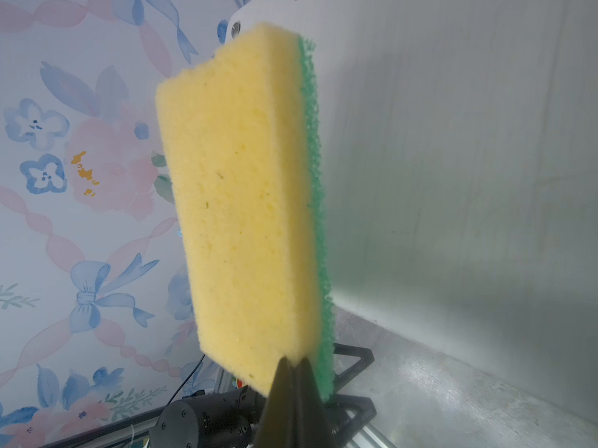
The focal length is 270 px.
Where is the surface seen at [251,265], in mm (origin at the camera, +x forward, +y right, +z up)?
(98, -17, -14)

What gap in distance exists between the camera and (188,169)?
0.370 feet

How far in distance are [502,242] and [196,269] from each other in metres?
0.119

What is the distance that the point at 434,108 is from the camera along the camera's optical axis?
0.107 m

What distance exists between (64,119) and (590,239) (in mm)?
621

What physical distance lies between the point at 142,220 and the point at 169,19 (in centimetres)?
37.4

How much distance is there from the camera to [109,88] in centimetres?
47.9

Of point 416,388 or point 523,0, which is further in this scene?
point 416,388

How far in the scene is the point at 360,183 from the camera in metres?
0.130

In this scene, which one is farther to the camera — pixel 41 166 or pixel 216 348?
pixel 41 166

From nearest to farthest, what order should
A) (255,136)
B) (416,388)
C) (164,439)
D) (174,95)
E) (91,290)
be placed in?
(255,136), (174,95), (164,439), (416,388), (91,290)

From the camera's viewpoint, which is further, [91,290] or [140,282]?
[140,282]

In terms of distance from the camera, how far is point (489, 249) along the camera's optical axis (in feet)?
0.301

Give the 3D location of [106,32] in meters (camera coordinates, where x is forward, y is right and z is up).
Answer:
(0.460, -0.332, 0.309)

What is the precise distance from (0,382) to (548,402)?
29.47 inches

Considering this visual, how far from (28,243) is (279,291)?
0.572 meters

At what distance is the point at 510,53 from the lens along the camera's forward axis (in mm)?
91

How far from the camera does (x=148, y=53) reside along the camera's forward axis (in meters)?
0.509

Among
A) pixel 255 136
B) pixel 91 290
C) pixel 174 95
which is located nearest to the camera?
pixel 255 136

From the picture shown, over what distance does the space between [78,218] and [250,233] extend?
0.548 m

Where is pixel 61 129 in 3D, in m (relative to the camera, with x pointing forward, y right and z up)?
(0.445, -0.394, 0.147)

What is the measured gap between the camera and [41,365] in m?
0.511

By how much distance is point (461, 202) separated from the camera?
3.86 inches
